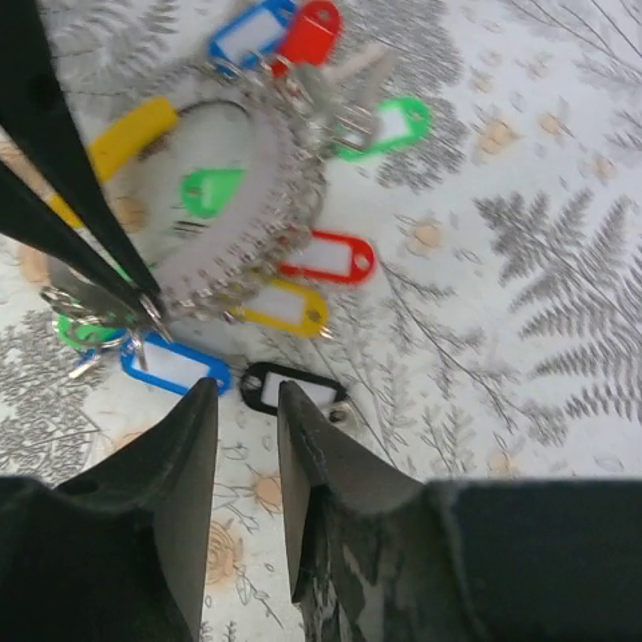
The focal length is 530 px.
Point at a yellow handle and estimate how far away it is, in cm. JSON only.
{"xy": [293, 308], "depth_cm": 23.0}
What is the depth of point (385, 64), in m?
0.242
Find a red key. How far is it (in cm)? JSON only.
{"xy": [314, 27], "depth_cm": 24.2}
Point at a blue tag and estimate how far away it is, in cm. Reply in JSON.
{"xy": [178, 367], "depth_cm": 22.9}
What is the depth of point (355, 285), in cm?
23.3
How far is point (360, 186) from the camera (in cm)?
23.7
